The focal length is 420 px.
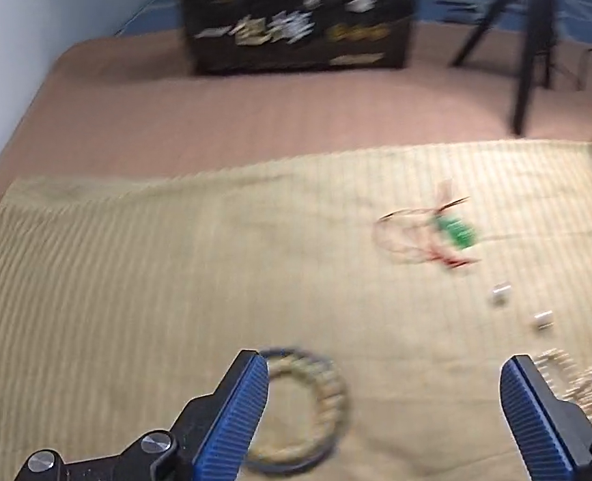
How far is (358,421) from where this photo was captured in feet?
0.666

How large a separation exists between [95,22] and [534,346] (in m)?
0.702

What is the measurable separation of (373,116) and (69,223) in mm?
274

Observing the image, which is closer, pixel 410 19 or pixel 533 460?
pixel 533 460

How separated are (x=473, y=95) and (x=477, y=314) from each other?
0.844 feet

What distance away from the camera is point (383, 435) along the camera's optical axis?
0.647 ft

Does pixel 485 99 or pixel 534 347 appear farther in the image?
pixel 485 99

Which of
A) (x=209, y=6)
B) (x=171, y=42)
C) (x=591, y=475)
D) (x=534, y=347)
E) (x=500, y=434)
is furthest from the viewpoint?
(x=171, y=42)

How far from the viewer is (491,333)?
22.4cm

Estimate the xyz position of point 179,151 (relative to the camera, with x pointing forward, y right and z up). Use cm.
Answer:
(34.8, -10.1, 7.5)

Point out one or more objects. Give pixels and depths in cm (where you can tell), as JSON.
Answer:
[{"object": "pale bead bracelet", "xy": [304, 407]}, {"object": "striped cloth", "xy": [140, 298], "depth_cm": 25.8}]

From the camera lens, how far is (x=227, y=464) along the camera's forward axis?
8.5 centimetres

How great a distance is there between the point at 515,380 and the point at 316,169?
0.242 metres

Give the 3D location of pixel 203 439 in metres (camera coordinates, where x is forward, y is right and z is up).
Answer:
(0.079, -0.021, -0.040)

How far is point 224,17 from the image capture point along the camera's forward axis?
14.69 inches

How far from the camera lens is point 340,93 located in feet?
1.271

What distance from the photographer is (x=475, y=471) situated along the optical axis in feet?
0.583

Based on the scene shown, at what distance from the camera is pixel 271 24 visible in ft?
1.243
